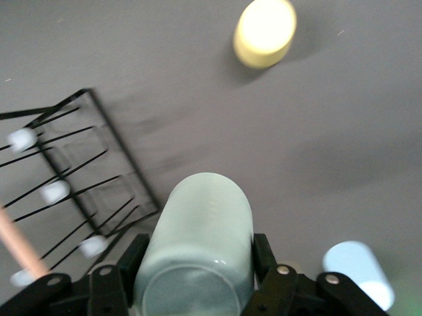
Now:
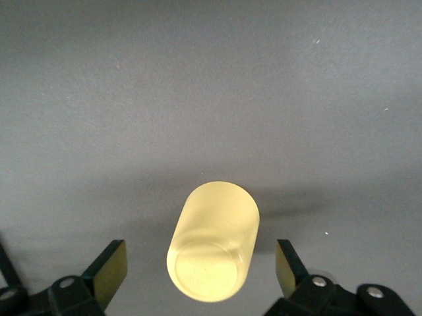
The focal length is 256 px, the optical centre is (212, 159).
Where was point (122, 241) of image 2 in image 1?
on the gripper
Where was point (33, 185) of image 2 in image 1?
[117, 41]
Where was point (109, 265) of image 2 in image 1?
on the gripper
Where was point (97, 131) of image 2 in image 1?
out of view
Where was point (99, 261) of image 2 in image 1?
on the gripper
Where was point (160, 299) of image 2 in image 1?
[222, 116]
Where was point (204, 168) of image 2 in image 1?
out of view
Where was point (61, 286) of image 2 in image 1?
on the gripper
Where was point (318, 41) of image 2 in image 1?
out of view
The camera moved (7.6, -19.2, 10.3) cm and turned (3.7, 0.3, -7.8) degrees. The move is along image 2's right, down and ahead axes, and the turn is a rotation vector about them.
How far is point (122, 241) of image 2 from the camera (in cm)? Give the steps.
In image 1: it moves with the camera, so can't triangulate
Depth by eye: about 14.9 cm
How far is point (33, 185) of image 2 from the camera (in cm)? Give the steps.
In image 1: (117, 41)
Lens distortion: small
Corrected for the turn = (117, 41) rotated by (-3.7, -0.3, 7.8) degrees = (134, 49)
Shift in y = 49 - 185 = -136 px
Pixels from centre = 49 - 159 = -110 px
Depth = (focal length * move down - pixels from centre * move ahead) / shift = (256 * (-19.2) - (-110) * 10.3) / (-136) = (-4915.2 - (-1133)) / (-136) = -3782.2 / (-136) = 27.8 cm
